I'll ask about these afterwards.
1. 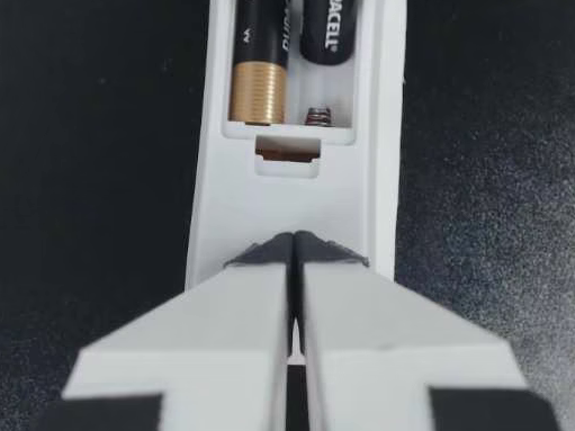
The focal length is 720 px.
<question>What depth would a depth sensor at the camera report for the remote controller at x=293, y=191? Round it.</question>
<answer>about 18 cm</answer>
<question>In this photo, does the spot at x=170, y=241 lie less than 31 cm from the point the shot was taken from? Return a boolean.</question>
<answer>true</answer>
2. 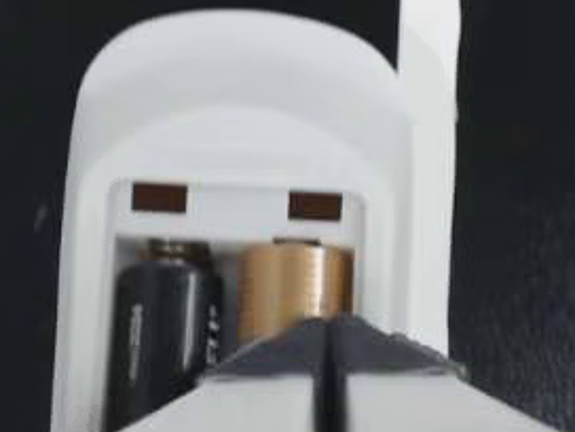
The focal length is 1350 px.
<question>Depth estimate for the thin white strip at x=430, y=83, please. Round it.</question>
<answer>about 20 cm</answer>
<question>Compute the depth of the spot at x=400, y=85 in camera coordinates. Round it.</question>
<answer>about 20 cm</answer>
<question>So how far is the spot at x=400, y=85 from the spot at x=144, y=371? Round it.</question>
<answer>about 6 cm</answer>
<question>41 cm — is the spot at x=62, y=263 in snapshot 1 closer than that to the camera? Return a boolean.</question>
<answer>true</answer>
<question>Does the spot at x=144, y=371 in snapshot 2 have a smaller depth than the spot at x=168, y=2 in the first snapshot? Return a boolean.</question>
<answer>true</answer>
